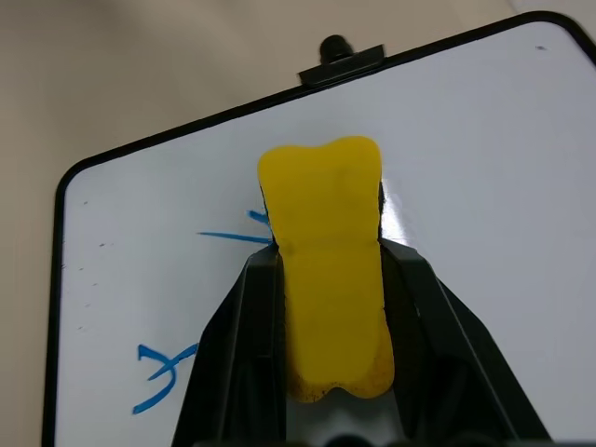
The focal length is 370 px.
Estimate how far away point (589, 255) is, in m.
0.103
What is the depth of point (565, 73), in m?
0.122
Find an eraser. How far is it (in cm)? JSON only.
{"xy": [331, 251], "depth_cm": 9.0}
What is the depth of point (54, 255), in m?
0.138
